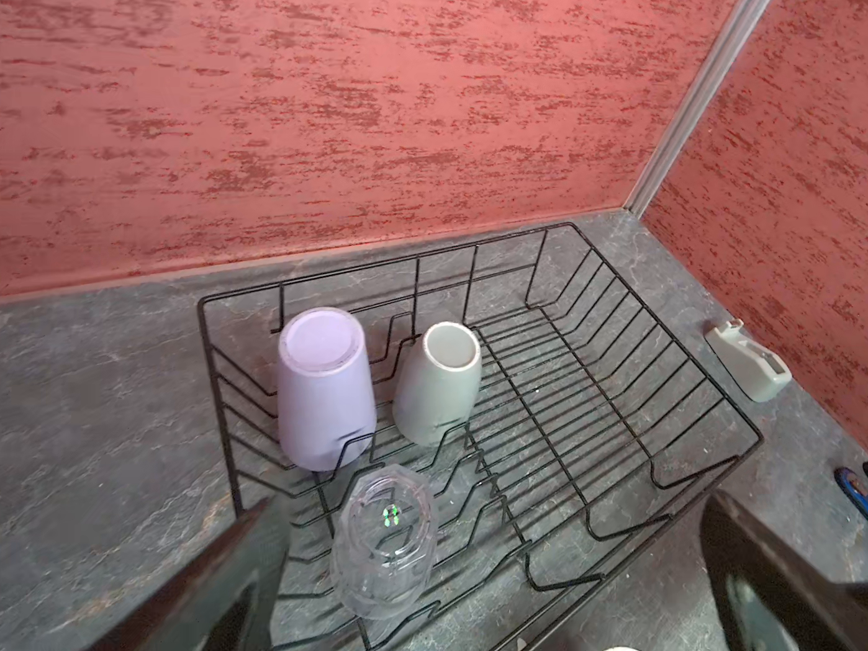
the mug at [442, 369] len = 117 mm.
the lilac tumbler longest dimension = 142 mm.
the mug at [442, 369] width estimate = 73 mm.
